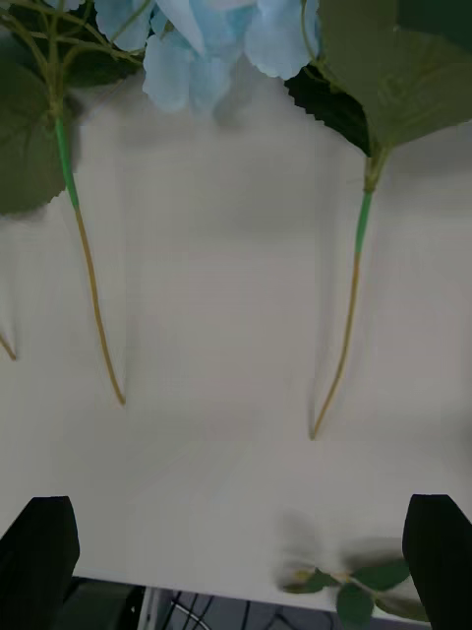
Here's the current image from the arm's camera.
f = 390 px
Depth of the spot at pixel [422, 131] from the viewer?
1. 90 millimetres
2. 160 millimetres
2.
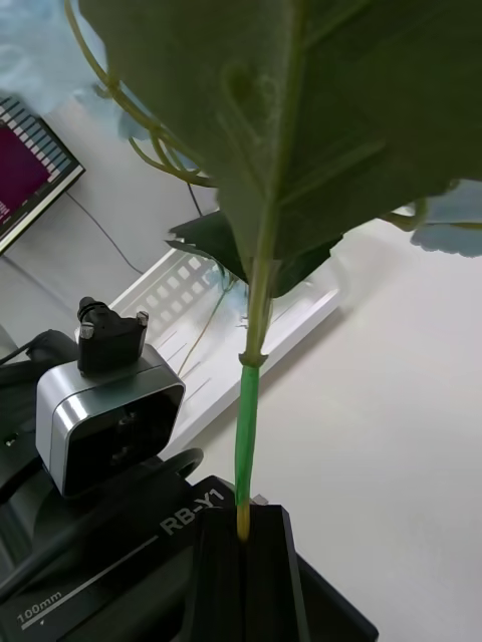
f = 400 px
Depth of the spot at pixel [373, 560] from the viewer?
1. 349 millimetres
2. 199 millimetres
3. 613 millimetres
1.
